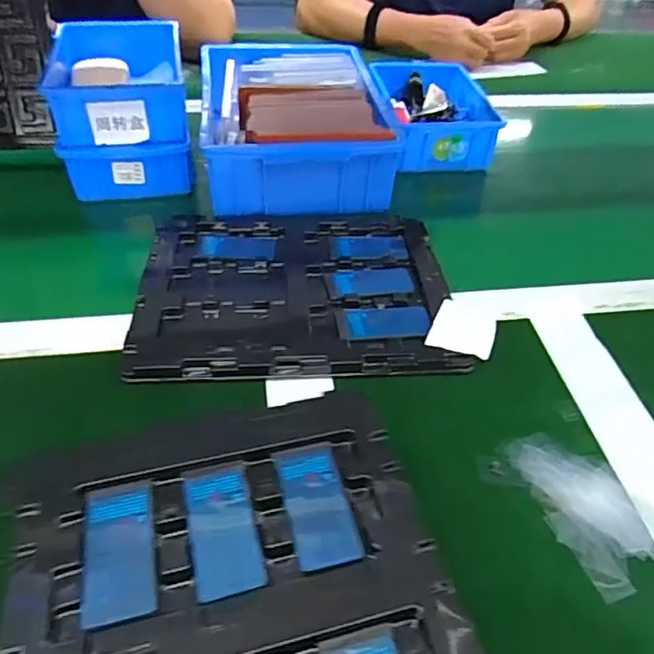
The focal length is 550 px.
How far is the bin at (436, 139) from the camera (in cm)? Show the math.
Edge pixels: (368, 65), (487, 168)
True size ≈ 20.7 cm
Size in pixels = √((487 − 368)² + (168 − 65)²) = 157 px
Distance = focal length × true size / size in pixels = 550 × 20.7 / 157 = 72.5 cm
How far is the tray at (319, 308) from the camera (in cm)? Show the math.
Edge pixels: (121, 363), (474, 358)
True size ≈ 32.1 cm
Size in pixels = √((474 − 121)² + (363 − 358)²) = 353 px
Distance = focal length × true size / size in pixels = 550 × 32.1 / 353 = 50.0 cm
